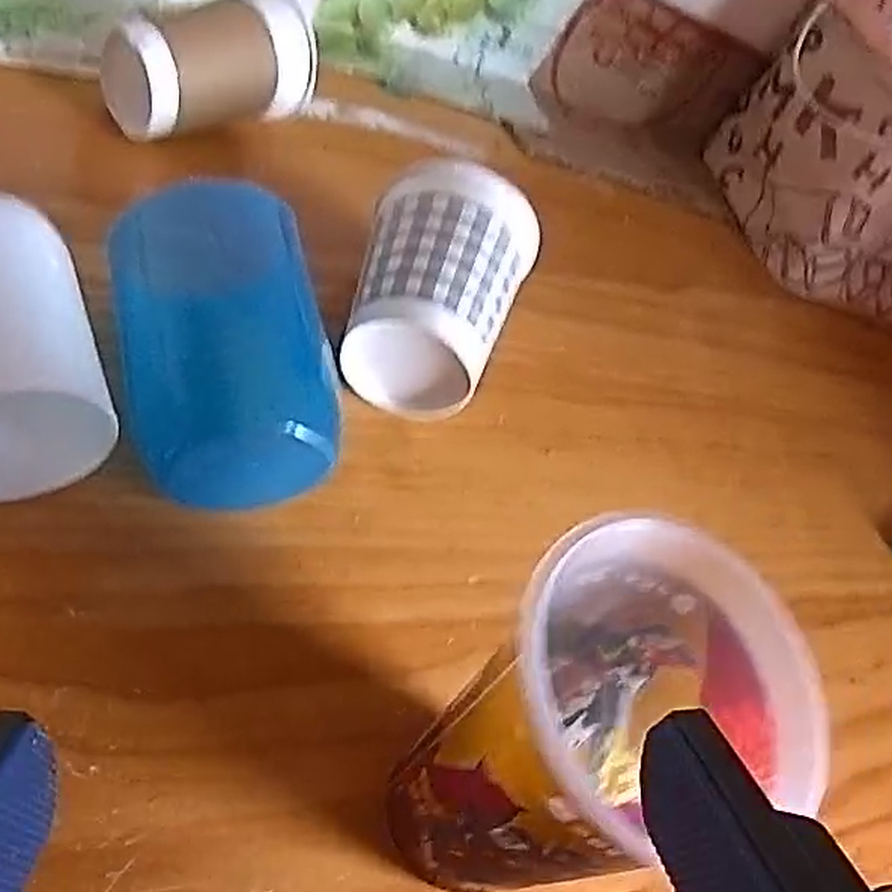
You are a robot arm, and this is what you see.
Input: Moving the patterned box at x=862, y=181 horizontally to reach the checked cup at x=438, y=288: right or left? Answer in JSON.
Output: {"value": "left"}
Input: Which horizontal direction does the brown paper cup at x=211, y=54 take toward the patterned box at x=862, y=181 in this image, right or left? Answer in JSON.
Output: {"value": "right"}
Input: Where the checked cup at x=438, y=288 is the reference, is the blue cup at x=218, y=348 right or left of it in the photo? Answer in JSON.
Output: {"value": "left"}
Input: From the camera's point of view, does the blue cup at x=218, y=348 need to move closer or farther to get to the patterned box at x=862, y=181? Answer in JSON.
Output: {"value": "farther"}
